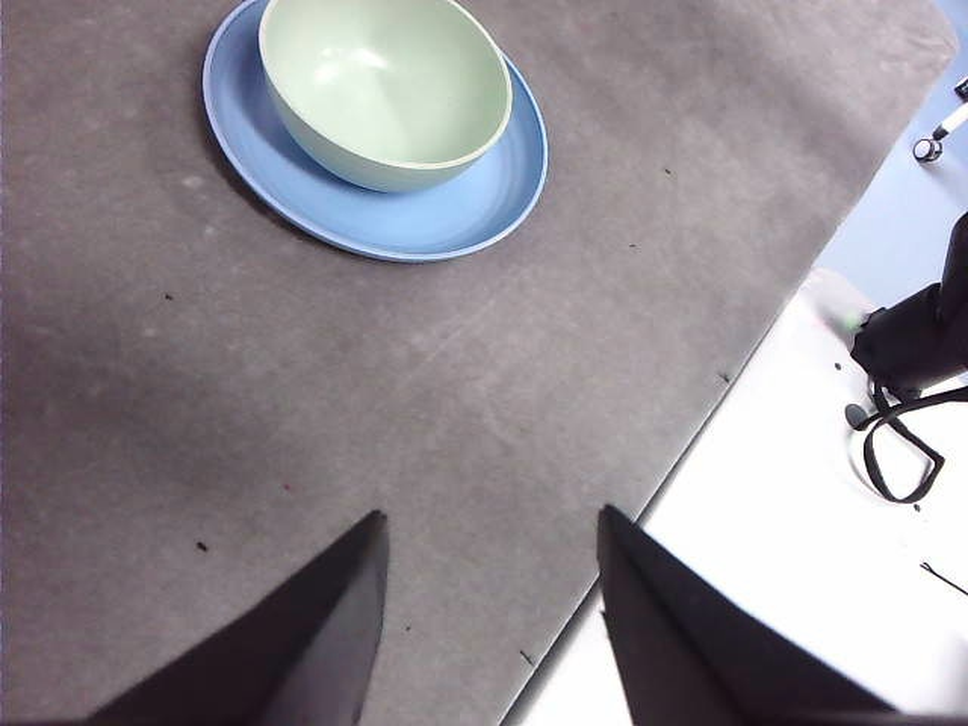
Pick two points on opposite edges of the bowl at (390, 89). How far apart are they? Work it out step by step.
True span ≈ 13.7 cm
Edges: (271, 96), (511, 96)
Span in pixels = 511 - 271 = 240 px
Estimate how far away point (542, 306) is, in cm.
42.0
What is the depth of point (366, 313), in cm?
37.4
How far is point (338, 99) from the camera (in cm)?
41.9
